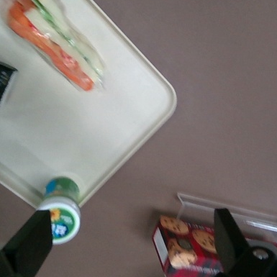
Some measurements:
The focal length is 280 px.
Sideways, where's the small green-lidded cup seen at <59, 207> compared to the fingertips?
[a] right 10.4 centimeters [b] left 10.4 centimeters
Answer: [b]
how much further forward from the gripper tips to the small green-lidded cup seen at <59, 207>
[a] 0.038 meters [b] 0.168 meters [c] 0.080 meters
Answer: [b]
